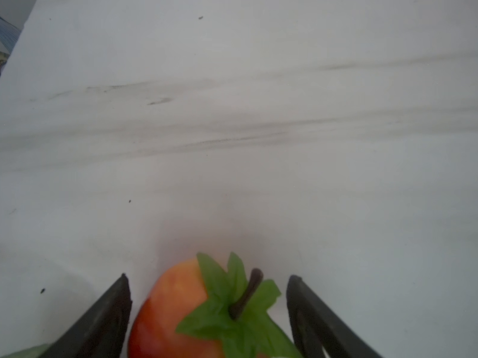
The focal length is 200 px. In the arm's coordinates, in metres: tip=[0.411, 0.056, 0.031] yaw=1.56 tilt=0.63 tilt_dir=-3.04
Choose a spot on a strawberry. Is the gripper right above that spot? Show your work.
Strawberry: pixel (173, 313)
Spot straight below the gripper: (209, 287)
Offset right in the image ≈ -0.014 m
Offset up in the image ≈ -0.005 m
Image right, in the arm's axes = (cos(yaw), sin(yaw)) = (cos(1.56), sin(1.56)) = (0.011, 1.000)
Image up, in the arm's axes = (-sin(yaw), cos(yaw)) = (-1.000, 0.011)
Move = offset right × image right + offset up × image up = -0.014 × (0.011, 1.000) + (-0.005) × (-1.000, 0.011) = (0.005, -0.014) m
Goal = tip + move = (0.411, 0.056) + (0.005, -0.014) = (0.416, 0.042) m
Distance to move = √(0.005² + (-0.014)²) = 0.015 m
Lined up (within 0.02 m)? 0.015 < 0.02, so yes
